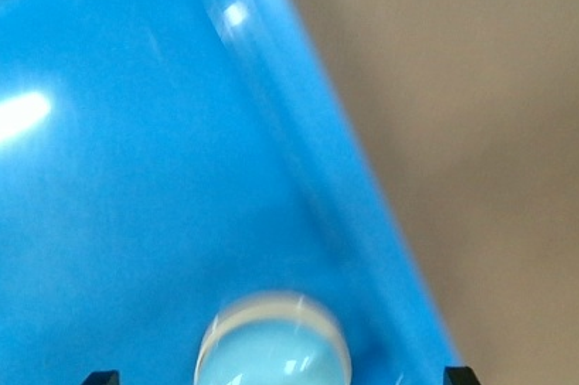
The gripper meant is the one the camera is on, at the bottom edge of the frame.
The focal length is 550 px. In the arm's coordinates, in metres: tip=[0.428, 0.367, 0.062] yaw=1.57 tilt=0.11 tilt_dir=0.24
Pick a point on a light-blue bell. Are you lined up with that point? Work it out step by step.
Light-blue bell: pixel (275, 375)
Going straight down, the gripper lands at: (286, 303)
Error right in the image ≈ -0.004 m
Error up in the image ≈ -0.018 m
Image right, in the arm's axes = (cos(yaw), sin(yaw)) = (cos(1.57), sin(1.57)) = (0.001, 1.000)
Image up, in the arm's axes = (-sin(yaw), cos(yaw)) = (-1.000, 0.001)
Move = error right · image right + error up · image up = -0.004 · (0.001, 1.000) + (-0.018) · (-1.000, 0.001) = (0.018, -0.004) m
New position = tip + move = (0.428, 0.367) + (0.018, -0.004) = (0.446, 0.363) m
Distance to move = √(0.018² + (-0.004)²) = 0.018 m
Lined up (within 0.02 m)? 0.018 < 0.02, so yes
